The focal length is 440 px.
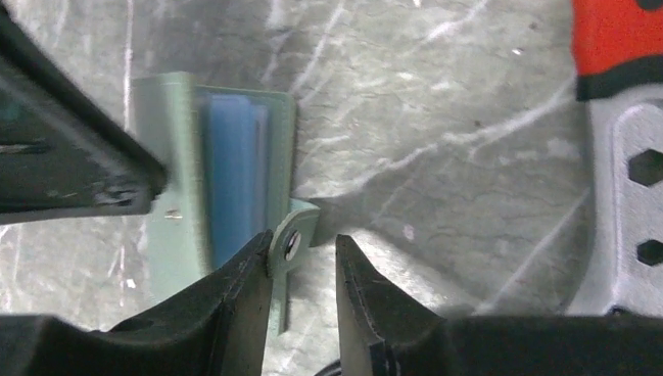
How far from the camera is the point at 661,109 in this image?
4.04 inches

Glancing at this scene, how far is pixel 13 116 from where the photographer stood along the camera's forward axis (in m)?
0.134

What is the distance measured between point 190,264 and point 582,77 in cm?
15.6

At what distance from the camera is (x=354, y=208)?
0.536 ft

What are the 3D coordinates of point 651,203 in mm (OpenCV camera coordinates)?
(77, 4, 107)

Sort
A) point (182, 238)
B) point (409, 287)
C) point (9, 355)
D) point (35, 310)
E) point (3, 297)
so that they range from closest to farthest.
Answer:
point (9, 355) < point (409, 287) < point (182, 238) < point (35, 310) < point (3, 297)

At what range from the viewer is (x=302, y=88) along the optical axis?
0.167 meters

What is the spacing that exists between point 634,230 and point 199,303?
104 millimetres

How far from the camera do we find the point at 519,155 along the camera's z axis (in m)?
0.131

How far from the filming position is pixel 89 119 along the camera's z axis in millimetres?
145

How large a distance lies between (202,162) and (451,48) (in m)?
0.104

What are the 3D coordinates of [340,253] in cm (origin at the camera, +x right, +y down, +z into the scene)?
(0.2, 1.8, 12.0)

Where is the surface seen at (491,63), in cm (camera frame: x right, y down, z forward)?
(4.7, -3.6, 13.0)

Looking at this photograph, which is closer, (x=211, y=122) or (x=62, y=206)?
(x=62, y=206)

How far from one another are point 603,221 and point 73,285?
12.14 inches

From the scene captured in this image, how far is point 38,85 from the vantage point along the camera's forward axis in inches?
5.36

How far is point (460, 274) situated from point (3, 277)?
0.380 m

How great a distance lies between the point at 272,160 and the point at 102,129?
61 millimetres

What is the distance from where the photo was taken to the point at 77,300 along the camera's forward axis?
0.294 m

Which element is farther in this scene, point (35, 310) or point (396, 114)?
point (35, 310)

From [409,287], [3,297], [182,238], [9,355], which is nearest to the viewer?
[9,355]

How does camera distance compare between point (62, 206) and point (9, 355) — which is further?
point (62, 206)

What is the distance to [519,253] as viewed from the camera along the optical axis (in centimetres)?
13.5
